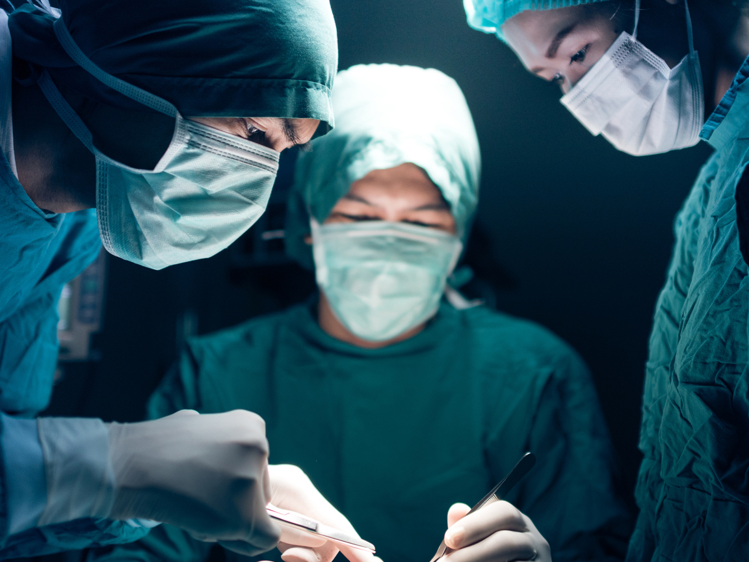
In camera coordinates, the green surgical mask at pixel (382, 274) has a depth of 1.096 meters.
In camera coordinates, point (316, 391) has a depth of 1.138 meters.
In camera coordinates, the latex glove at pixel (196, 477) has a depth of 0.662 meters.
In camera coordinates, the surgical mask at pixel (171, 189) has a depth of 0.794 meters.
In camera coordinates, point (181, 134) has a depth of 0.760 meters.
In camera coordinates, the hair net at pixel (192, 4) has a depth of 0.744 meters.
